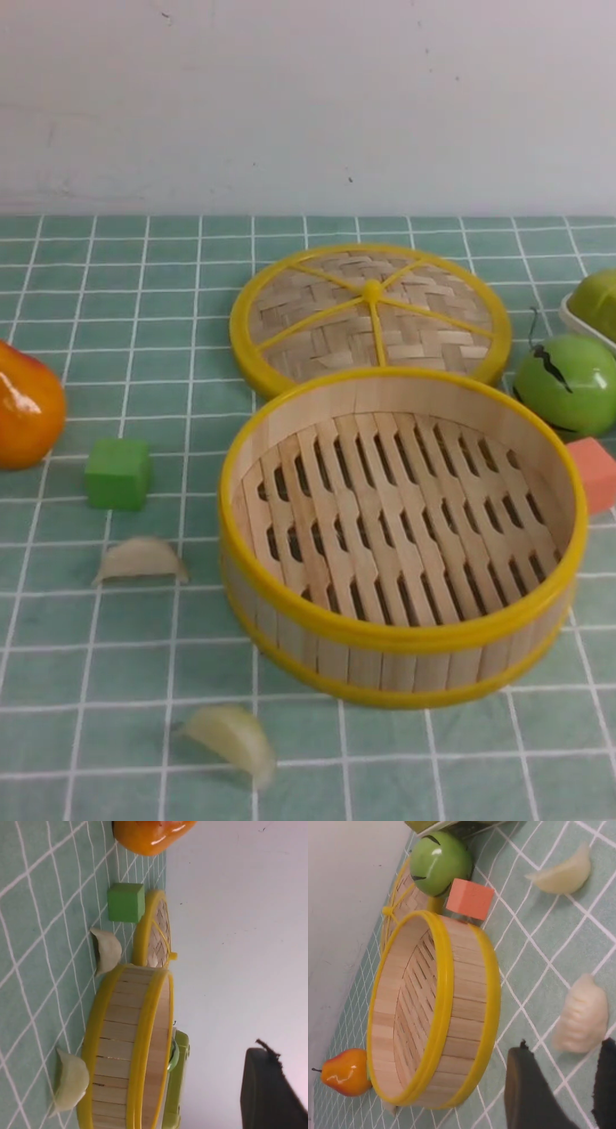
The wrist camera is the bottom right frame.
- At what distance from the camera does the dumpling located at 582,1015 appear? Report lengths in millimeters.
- 257 millimeters
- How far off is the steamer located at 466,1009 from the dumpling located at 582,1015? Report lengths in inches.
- 4.8 inches
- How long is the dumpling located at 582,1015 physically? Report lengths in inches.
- 1.9 inches
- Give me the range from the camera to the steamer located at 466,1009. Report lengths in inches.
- 14.3 inches
